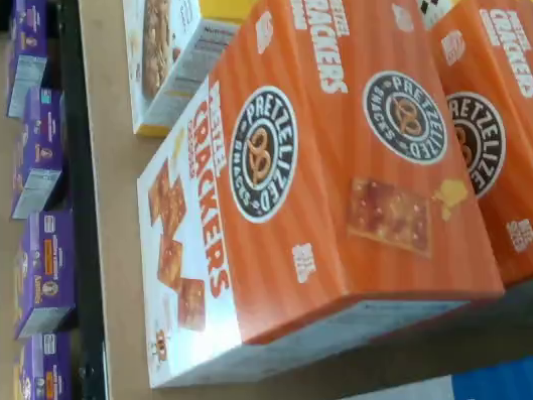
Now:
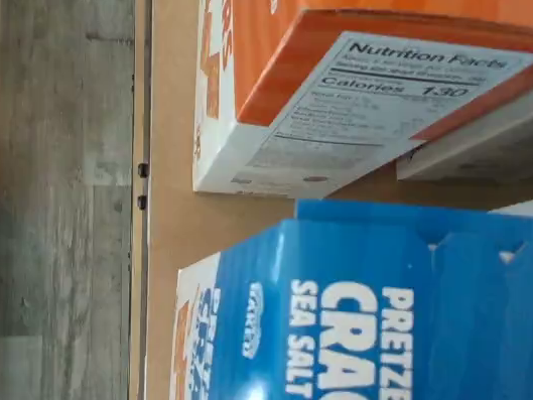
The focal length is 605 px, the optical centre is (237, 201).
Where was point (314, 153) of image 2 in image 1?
[286, 355]
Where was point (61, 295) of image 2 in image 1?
out of view
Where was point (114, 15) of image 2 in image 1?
out of view
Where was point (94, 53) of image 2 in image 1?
out of view
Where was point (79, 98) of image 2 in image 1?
out of view
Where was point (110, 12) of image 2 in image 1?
out of view
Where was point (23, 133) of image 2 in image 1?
out of view
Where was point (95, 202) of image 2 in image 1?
out of view
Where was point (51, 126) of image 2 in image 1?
out of view
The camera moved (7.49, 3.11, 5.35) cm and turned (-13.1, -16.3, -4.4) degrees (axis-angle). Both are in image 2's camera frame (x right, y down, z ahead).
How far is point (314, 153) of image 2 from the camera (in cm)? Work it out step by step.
In image 1: (286, 355)
Lens distortion: small
Without the rotation = (286, 355) rotated by (13.1, 16.3, 4.4) degrees = (457, 228)
Disparity in x = 457 - 314 = 143 px
Pixels from centre = 457 - 237 = 220 px
Depth = (focal length * move right - pixels from centre * move ahead) / disparity = (605 * 7.49 - 220 * 5.35) / 143 = (4531.45 - 1177) / 143 = 3354.45 / 143 = 23.5 cm
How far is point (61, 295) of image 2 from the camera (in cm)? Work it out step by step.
In image 1: out of view, so can't triangulate
Depth by eye ≈ 99.9 cm
